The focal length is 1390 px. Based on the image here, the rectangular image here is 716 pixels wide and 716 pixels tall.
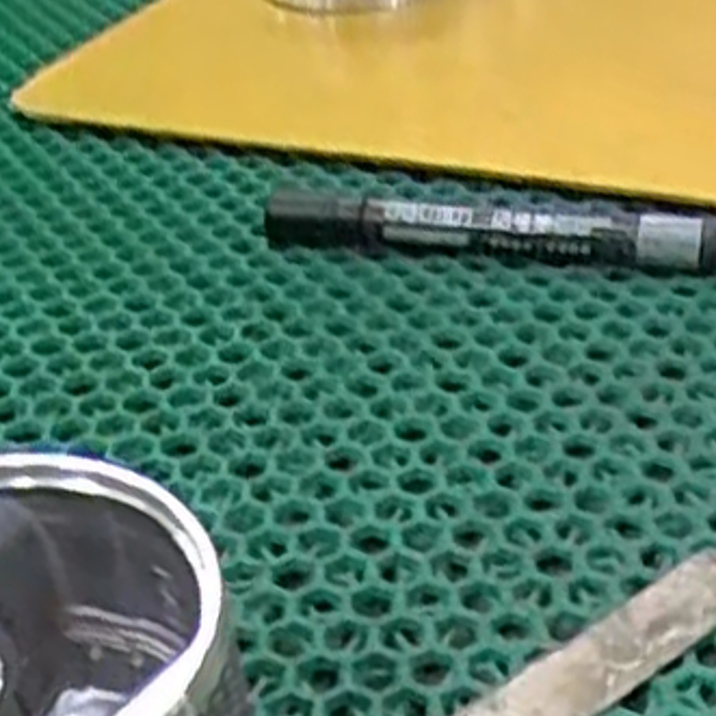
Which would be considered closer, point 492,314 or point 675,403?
point 675,403

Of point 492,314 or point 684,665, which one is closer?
point 684,665

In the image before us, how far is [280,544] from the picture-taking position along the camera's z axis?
0.33m

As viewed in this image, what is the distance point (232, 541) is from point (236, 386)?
6.4 centimetres

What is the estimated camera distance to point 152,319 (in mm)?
411

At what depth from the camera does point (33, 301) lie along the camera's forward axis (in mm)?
425

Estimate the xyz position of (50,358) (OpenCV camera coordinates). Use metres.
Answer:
(-0.086, 0.000, 0.398)

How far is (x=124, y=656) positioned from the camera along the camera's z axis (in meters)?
0.27

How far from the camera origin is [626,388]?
1.199 ft

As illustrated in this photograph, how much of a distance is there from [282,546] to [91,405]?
8.2cm

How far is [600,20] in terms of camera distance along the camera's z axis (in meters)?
0.85

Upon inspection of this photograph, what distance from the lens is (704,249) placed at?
400 mm

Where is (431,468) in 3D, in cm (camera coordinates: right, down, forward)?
(1.8, 2.7, 34.5)

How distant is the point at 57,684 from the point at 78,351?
0.485 ft

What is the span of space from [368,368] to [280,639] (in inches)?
3.95

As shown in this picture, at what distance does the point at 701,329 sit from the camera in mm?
387

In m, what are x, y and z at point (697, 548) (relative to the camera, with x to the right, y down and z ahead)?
(0.078, 0.044, 0.315)

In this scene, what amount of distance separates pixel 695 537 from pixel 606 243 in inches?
4.57

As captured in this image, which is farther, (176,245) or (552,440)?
(176,245)

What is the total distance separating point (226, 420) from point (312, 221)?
9.0cm

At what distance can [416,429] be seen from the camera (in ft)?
1.18

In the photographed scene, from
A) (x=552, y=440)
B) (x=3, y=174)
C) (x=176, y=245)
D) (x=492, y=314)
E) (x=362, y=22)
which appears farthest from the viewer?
(x=362, y=22)

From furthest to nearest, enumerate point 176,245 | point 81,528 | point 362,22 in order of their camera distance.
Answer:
1. point 362,22
2. point 176,245
3. point 81,528
